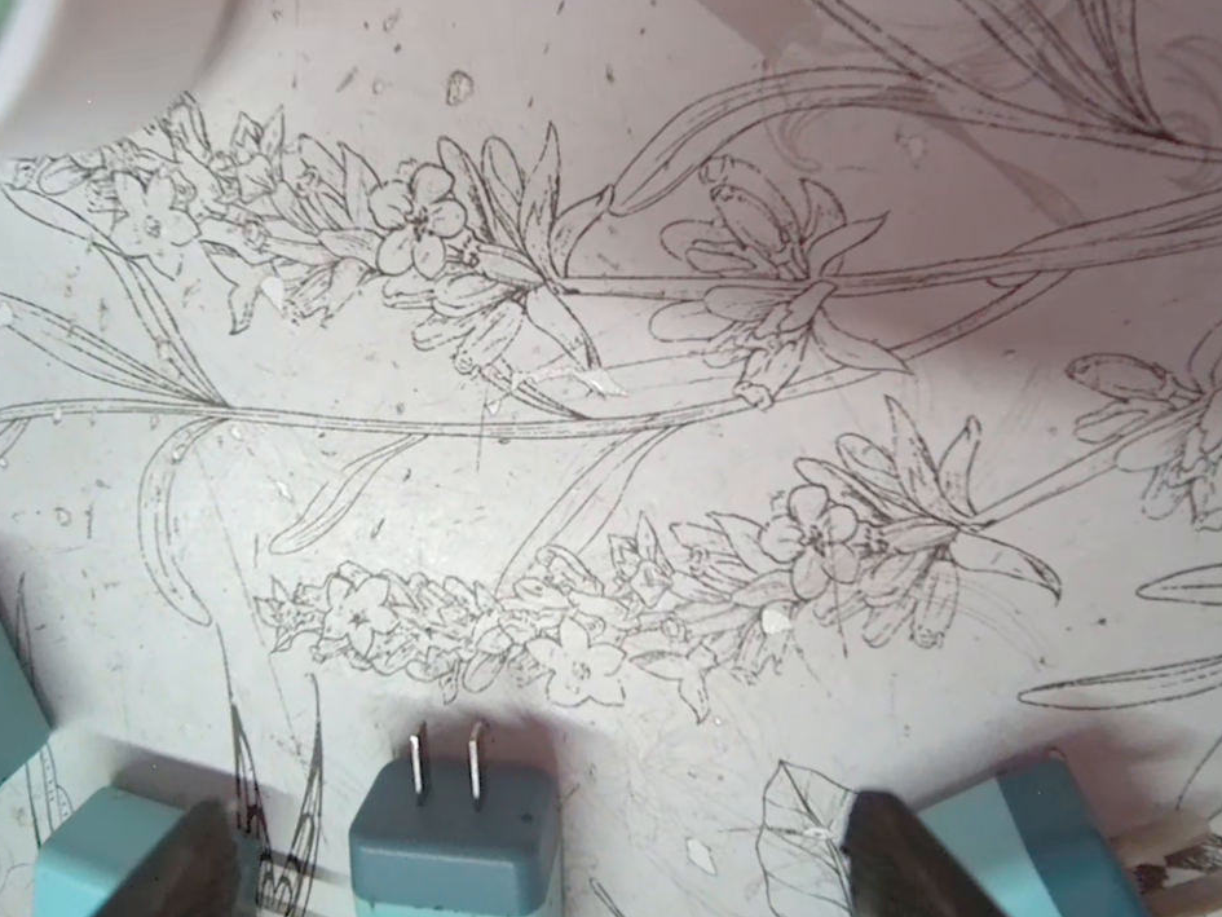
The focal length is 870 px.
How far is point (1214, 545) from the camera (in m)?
0.163
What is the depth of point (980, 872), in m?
0.160
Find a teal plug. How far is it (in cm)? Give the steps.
Location: (454, 841)
Endpoints: (352, 886), (560, 882)
Apparent size = √((560 - 352)² + (886 - 882)²) = 208 px
Actual size ≈ 4.3 cm
Distance from the camera = focal length × actual size / apparent size = 870 × 4.3 / 208 = 18.0 cm
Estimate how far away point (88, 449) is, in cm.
20.7
